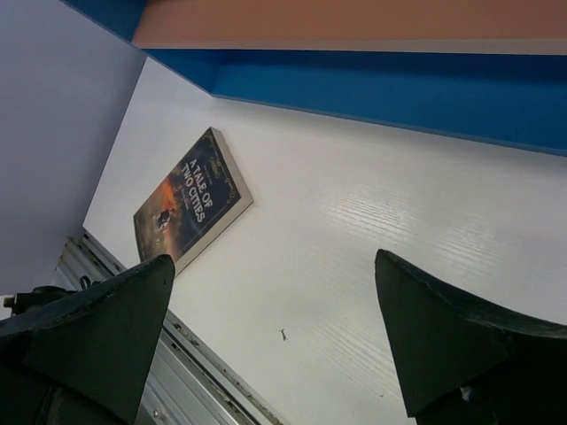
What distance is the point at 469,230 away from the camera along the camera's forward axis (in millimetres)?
283

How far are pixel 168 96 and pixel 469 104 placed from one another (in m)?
0.51

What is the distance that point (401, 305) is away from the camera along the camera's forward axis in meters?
0.12

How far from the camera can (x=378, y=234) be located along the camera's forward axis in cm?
33.0

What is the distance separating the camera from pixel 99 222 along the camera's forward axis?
0.69m

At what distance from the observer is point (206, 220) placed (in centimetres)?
45.3

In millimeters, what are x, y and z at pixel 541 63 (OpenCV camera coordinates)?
(200, -118, 269)

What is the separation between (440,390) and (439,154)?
265 millimetres

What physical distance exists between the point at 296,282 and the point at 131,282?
0.907 ft

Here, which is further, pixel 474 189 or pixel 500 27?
pixel 474 189

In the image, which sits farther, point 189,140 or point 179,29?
point 189,140

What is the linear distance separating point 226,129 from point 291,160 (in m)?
0.14

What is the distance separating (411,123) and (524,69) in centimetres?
9.4

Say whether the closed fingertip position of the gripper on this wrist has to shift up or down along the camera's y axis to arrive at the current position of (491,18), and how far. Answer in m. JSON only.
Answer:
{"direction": "up", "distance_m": 0.117}

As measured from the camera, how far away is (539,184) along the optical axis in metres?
0.26

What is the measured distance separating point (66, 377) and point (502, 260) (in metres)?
0.28

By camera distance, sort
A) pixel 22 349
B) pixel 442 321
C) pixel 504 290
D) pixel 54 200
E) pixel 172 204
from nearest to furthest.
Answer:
pixel 22 349
pixel 442 321
pixel 504 290
pixel 172 204
pixel 54 200

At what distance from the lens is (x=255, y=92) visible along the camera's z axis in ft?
1.55

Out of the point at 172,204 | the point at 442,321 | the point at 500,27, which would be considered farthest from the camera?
the point at 172,204

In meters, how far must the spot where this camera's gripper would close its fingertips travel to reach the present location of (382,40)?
0.15

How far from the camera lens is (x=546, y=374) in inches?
2.06

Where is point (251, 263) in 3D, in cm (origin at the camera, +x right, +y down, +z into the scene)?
(-4.0, 5.8, 41.9)

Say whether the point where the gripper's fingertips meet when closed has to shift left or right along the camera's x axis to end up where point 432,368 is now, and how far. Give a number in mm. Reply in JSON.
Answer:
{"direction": "right", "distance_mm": 44}

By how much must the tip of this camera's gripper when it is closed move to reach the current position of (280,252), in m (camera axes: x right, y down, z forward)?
(0.000, 0.023, 0.247)

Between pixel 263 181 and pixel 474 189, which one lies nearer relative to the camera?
pixel 474 189

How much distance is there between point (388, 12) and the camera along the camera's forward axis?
208mm

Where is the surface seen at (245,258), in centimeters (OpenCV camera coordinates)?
(-4.8, 5.3, 42.6)
